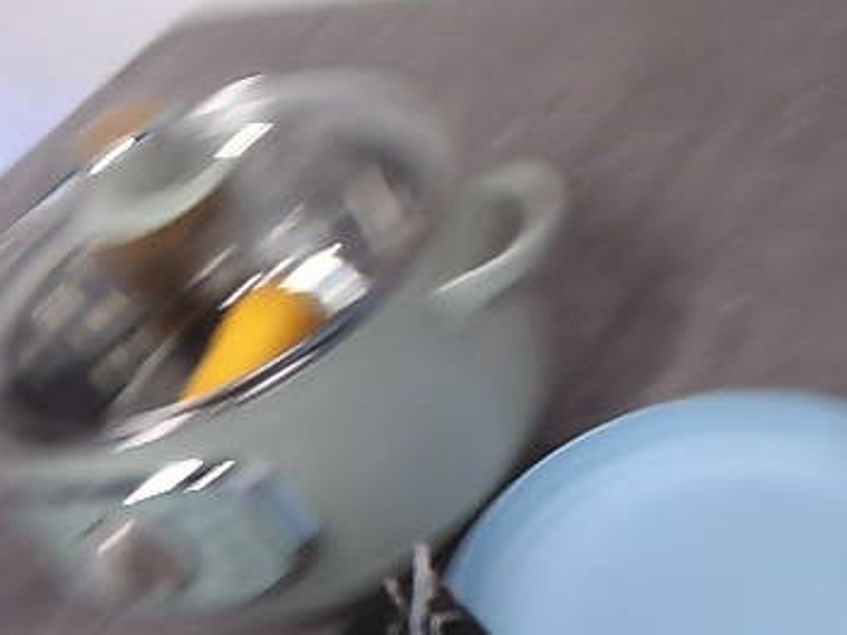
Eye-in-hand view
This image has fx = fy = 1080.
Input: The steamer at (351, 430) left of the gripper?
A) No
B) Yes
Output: B
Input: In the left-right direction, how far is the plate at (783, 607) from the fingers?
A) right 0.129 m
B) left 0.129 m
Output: A
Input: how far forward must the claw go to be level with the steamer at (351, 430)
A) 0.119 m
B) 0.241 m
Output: B
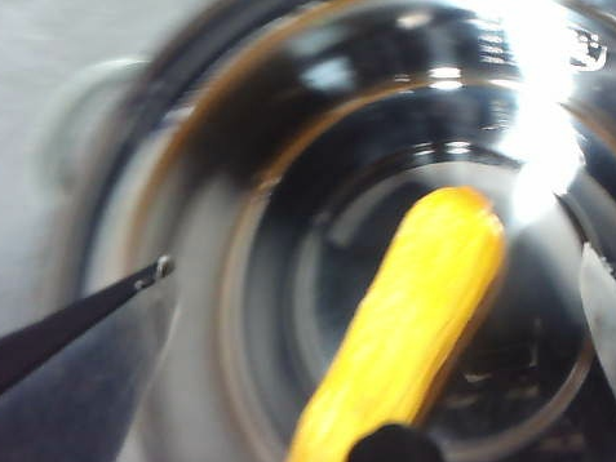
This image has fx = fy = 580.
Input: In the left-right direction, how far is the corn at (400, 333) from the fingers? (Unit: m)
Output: Right 0.006 m.
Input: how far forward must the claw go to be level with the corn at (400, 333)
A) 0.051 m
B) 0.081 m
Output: A
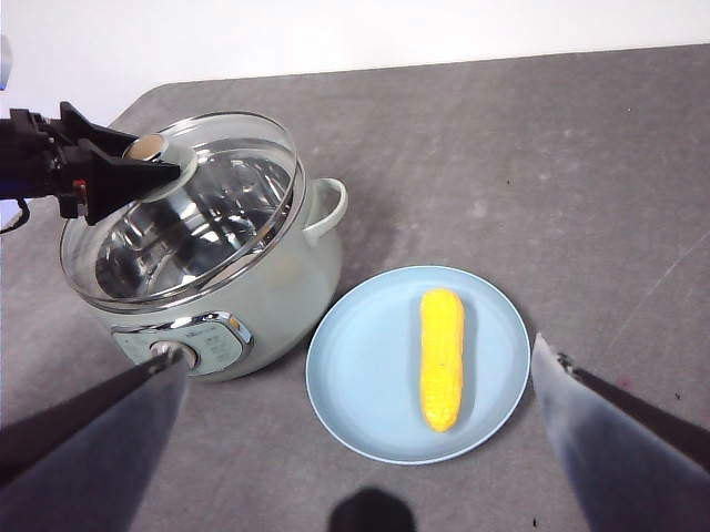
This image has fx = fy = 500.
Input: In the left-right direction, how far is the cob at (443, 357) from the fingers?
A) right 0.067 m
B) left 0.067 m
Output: A
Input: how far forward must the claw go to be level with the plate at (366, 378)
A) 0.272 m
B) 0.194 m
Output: A
